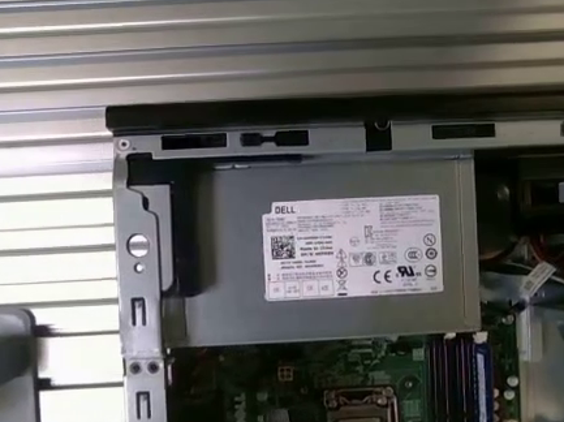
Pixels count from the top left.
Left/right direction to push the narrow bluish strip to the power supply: left.
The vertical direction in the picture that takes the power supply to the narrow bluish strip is down.
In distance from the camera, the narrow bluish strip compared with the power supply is farther.
